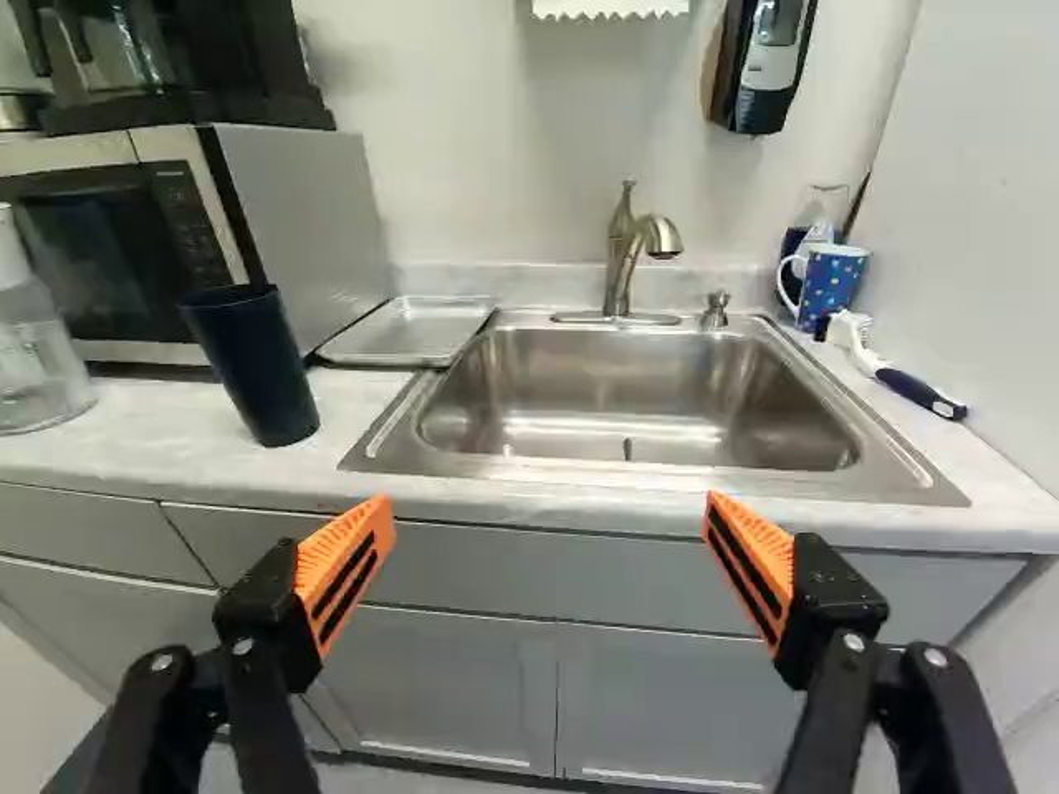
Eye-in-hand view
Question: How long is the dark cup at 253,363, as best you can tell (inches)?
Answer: 7.1 inches

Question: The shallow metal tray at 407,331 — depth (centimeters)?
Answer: 76.3 centimeters

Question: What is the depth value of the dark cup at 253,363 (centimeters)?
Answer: 40.2 centimeters

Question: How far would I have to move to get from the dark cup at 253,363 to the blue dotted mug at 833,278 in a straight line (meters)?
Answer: 0.859 meters

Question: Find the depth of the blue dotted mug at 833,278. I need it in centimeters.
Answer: 67.5 centimeters

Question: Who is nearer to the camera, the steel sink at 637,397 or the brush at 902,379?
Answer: the brush

